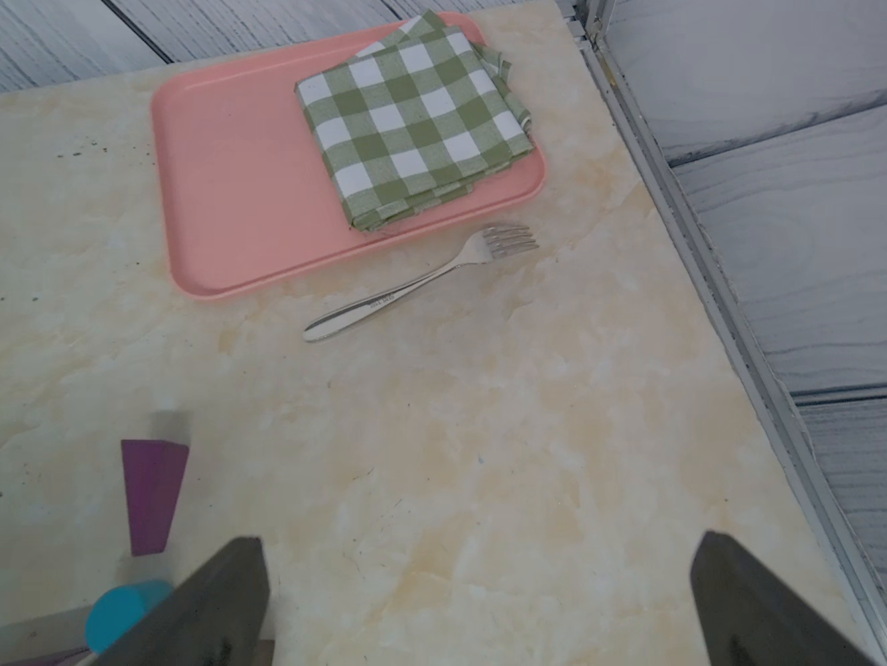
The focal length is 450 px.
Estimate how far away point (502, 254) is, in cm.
35.8
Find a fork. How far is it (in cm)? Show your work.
Location: (422, 280)
Opposite edges: (309, 324), (529, 229)
Span in pixels = sqrt((529 - 309)^2 + (324 - 229)^2) = 240 px
True span ≈ 18.3 cm
Distance from the camera = focal length * true span / span in pixels = 450 * 18.3 / 240 = 34.3 cm
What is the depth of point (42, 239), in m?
0.352
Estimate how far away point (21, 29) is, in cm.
39.0
